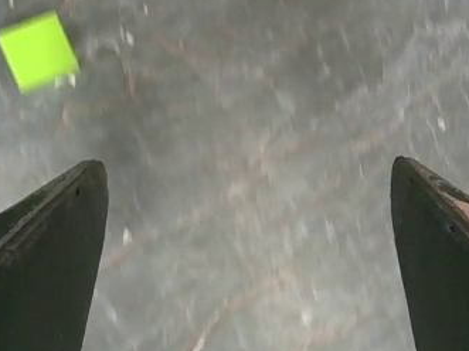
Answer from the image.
Q: Edge to edge, how wide is the green cube? I need it in mm.
A: 25
Q: Estimate the camera's range to the green cube. I need it in mm.
A: 246
